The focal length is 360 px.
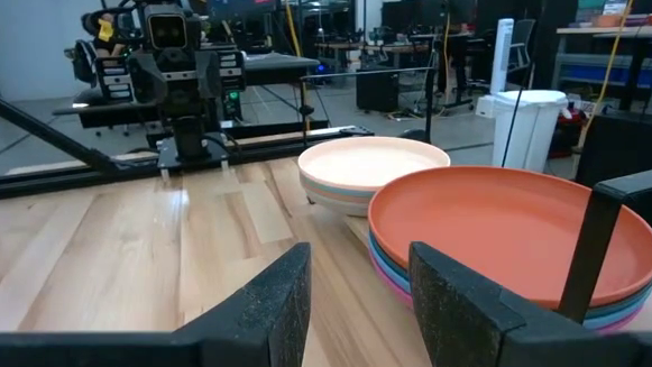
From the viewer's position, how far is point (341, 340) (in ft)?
0.981

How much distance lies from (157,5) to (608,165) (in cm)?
228.2

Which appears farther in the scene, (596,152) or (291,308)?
(596,152)

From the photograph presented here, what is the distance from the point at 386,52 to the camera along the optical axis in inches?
165.58

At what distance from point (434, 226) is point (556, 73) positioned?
3.875 m

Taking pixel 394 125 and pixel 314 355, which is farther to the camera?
pixel 394 125

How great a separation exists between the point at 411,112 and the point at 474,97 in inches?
36.38

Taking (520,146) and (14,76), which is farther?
(14,76)

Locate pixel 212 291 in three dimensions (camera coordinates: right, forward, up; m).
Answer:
(-0.115, 0.366, -0.109)

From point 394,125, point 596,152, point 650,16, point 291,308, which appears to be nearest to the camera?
point 291,308

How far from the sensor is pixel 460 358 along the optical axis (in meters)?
0.073

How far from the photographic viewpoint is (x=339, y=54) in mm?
4530

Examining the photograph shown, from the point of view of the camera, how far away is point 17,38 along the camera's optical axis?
4120 mm

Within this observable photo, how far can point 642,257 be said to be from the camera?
0.243 metres

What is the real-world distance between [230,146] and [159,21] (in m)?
0.319

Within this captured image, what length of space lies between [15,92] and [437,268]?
5.623m

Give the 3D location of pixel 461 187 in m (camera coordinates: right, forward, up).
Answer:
(0.137, 0.364, -0.005)

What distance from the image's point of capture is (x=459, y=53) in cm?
404.6

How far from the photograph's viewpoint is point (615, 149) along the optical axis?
6.216ft

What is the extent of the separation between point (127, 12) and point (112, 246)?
1.079 ft

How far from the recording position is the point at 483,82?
4399 mm

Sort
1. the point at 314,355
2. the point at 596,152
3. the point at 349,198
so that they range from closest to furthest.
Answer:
the point at 314,355
the point at 349,198
the point at 596,152

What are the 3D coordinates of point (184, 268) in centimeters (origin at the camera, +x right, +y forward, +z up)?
(-15.7, 40.3, -9.5)
